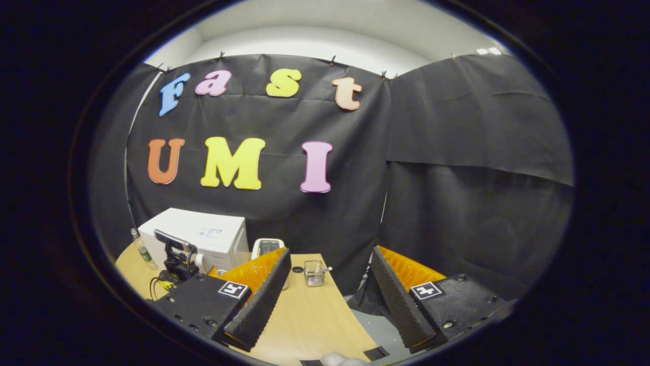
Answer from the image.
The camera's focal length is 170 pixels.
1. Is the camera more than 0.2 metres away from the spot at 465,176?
yes
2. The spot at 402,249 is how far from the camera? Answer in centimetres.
76.3 centimetres
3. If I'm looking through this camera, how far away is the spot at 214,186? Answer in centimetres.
71.8 centimetres
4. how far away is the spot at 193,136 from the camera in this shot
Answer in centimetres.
62.2 centimetres
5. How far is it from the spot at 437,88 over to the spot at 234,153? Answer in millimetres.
1155 millimetres
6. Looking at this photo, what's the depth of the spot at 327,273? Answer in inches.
24.5 inches
